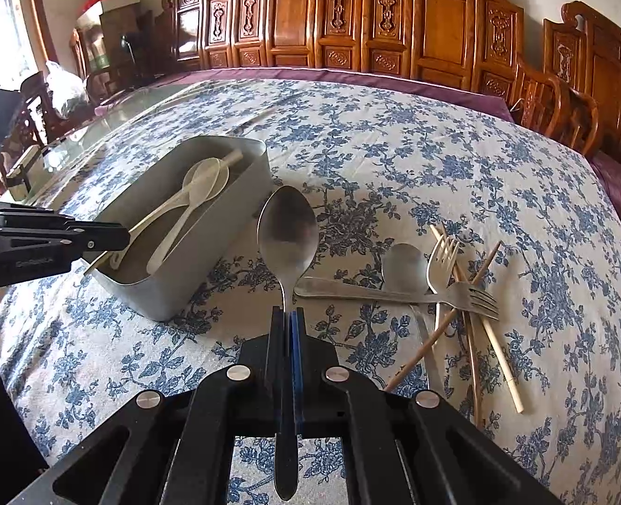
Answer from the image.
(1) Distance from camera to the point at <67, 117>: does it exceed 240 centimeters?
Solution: No.
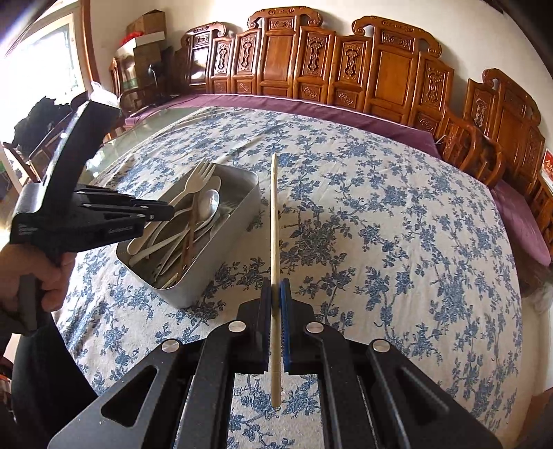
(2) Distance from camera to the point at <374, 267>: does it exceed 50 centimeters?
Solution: No.
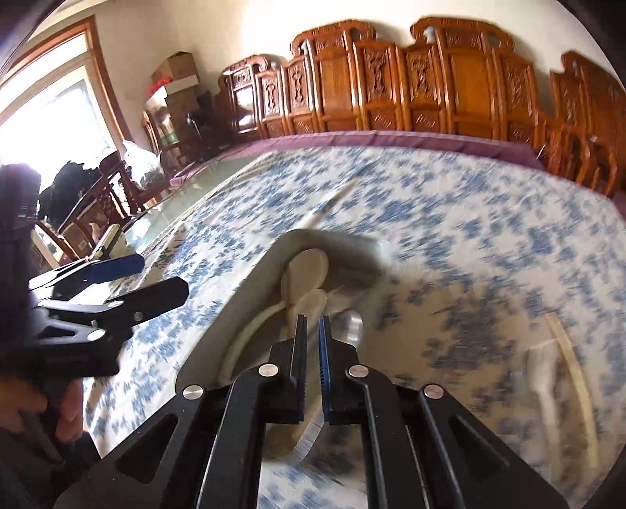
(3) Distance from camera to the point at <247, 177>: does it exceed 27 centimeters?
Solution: Yes.
